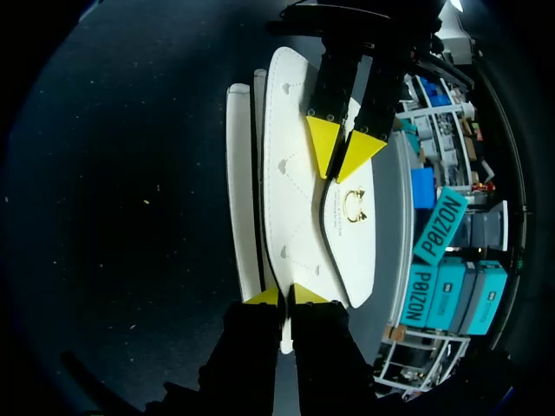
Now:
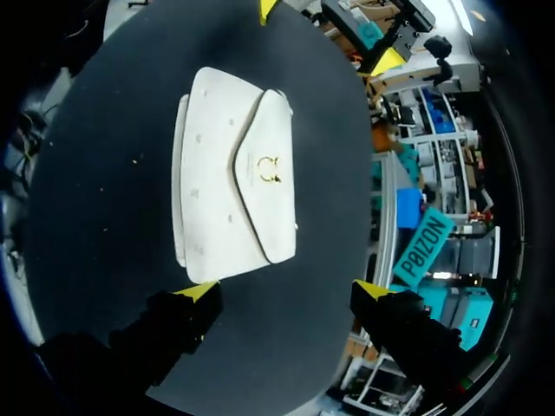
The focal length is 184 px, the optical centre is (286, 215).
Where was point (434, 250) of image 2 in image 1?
[452, 229]
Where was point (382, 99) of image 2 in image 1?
hidden
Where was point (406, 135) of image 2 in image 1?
[401, 110]
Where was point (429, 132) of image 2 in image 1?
[425, 105]
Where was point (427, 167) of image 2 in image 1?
[426, 141]
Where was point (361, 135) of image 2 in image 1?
hidden
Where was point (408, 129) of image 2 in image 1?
[403, 104]
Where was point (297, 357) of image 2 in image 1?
hidden
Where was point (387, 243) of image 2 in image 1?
[405, 224]
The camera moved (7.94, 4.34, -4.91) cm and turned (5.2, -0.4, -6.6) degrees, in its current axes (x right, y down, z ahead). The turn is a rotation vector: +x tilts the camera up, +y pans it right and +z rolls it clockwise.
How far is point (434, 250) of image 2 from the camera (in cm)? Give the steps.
In image 1: (452, 229)
Lens distortion: too large to triangulate
Depth: about 59.1 cm
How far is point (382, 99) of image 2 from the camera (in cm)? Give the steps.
In image 1: hidden, so can't triangulate
Depth: about 148.9 cm
